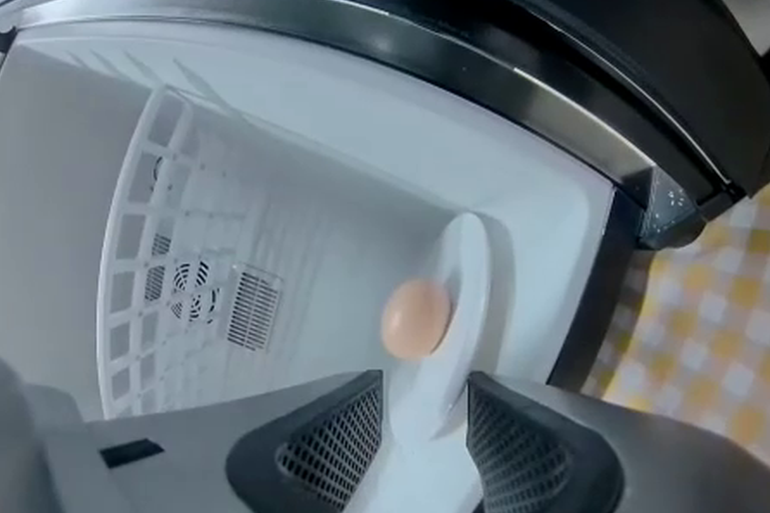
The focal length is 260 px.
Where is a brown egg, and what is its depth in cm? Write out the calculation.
Pixel: (418, 310)
Endpoints: (403, 357), (428, 280)
Span in pixels = √((428 − 403)² + (357 − 280)²) = 81 px
Real span ≈ 4.9 cm
Distance = focal length × real span ÷ span in pixels = 260 × 4.9 ÷ 81 = 15.7 cm
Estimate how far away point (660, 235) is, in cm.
8.3
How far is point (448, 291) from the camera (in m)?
0.15
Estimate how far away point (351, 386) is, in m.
0.09
